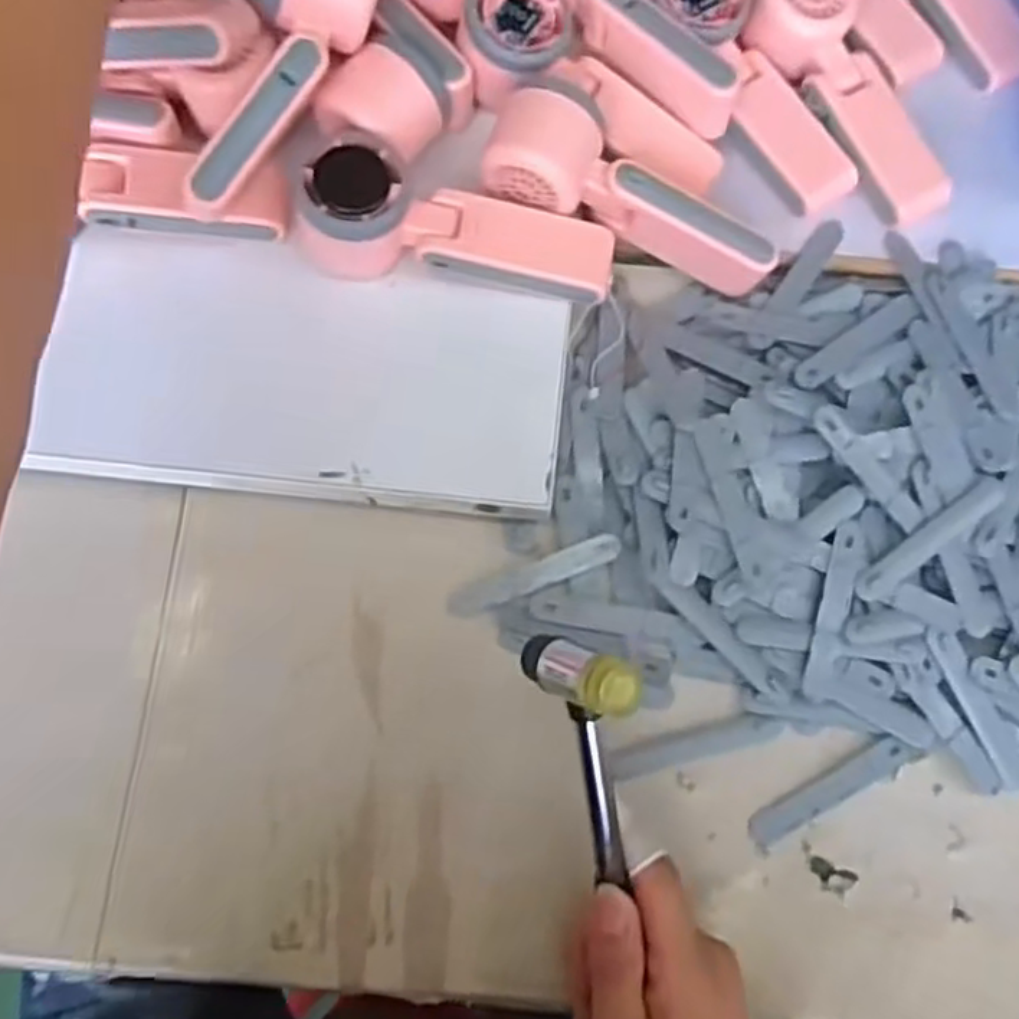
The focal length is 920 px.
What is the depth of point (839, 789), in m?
0.476
